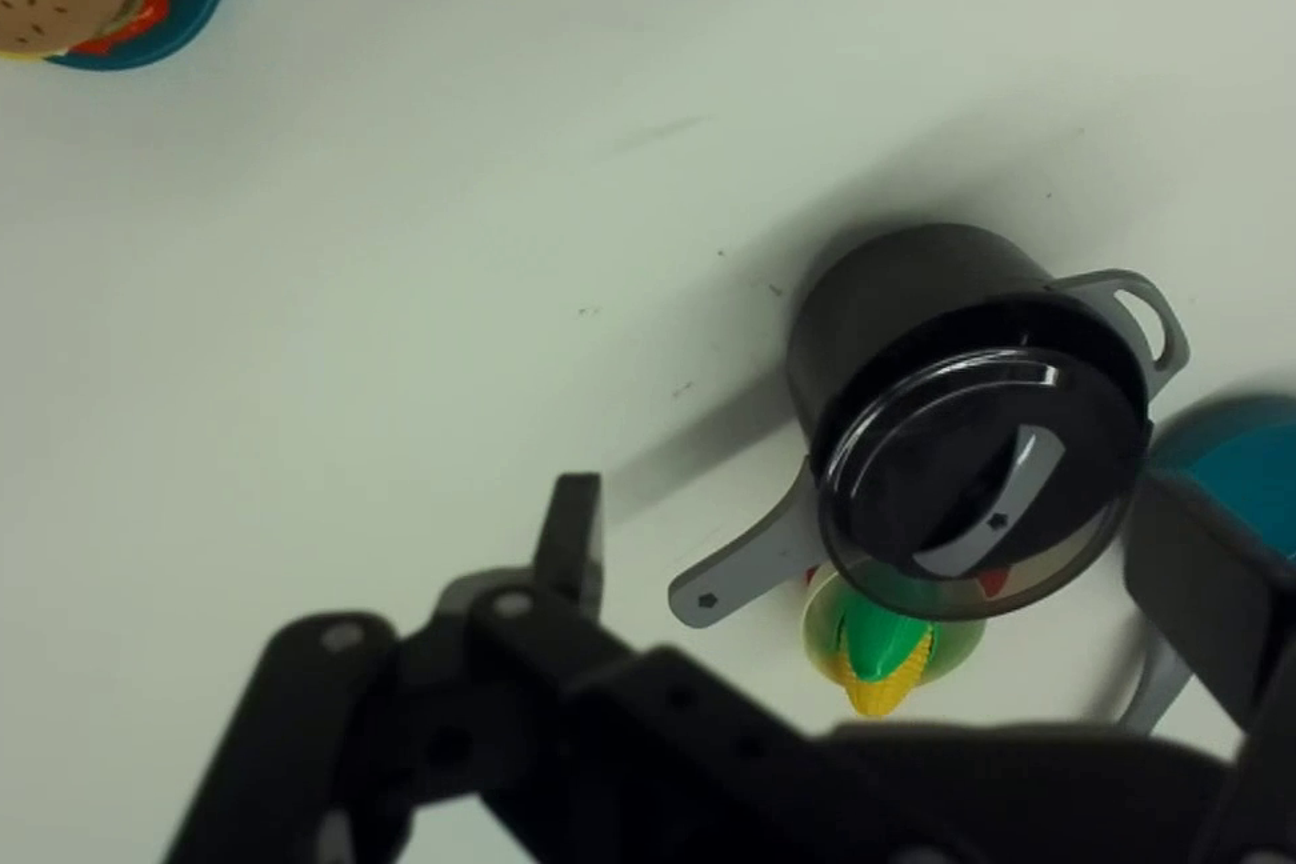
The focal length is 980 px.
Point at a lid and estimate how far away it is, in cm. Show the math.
Position in the image: (982, 466)
Edge pixels: (853, 583), (1111, 378)
Size in the image = sqrt((1111 - 853)**2 + (583 - 378)**2) = 330 px
True size ~ 11.4 cm
Depth = focal length * true size / size in the image = 980 * 11.4 / 330 = 33.9 cm
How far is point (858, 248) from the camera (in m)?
0.372
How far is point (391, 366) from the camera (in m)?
0.396
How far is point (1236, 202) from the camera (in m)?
0.390
